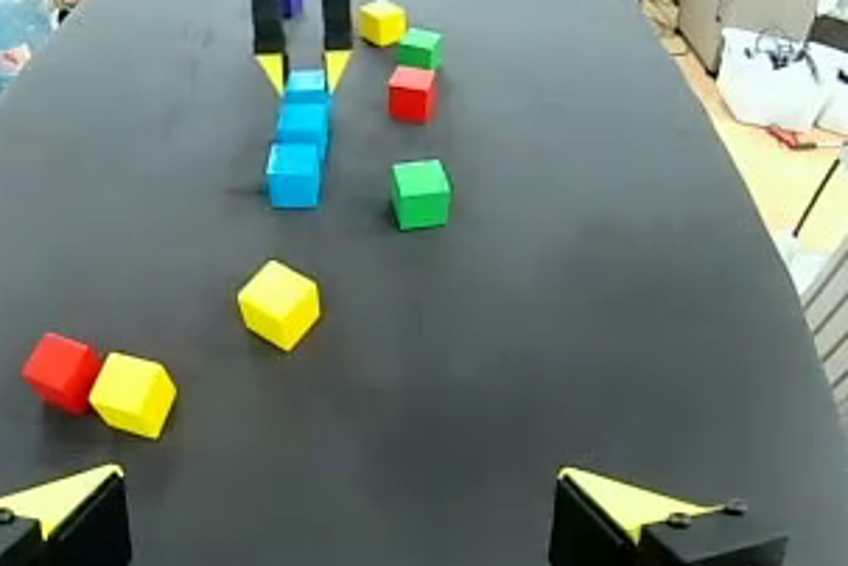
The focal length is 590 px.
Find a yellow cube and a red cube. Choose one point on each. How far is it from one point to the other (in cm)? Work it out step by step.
Yellow cube: pixel (284, 306), depth ≈ 30.3 cm
Red cube: pixel (60, 368), depth ≈ 28.3 cm
Offset across the image ≈ 12.3 cm
Depth offset = 30.3 - 28.3 = 2.0 cm
Straight-line distance = √(offset across the image² + depth offset²) = √(12.3² + 2.0²) = 12.5 cm
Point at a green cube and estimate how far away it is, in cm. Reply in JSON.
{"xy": [418, 180], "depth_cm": 35.9}
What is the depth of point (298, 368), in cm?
30.9
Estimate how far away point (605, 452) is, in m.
0.26
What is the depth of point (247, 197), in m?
0.40
